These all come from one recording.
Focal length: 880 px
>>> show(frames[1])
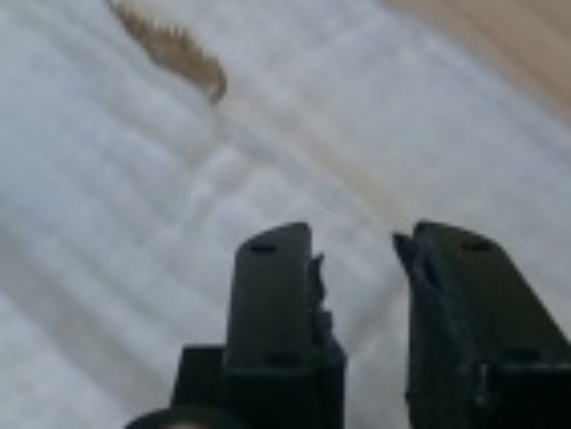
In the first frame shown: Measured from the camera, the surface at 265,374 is 7.2 cm away.
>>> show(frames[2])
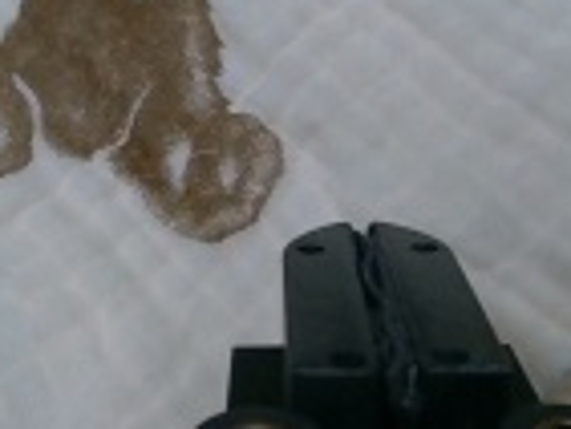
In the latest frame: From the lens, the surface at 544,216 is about 13.5 cm away.
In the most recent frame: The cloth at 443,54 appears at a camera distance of 15.2 cm.
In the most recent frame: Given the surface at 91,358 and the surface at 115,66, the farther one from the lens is the surface at 115,66.
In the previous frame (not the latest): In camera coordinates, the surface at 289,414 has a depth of 7.2 cm.
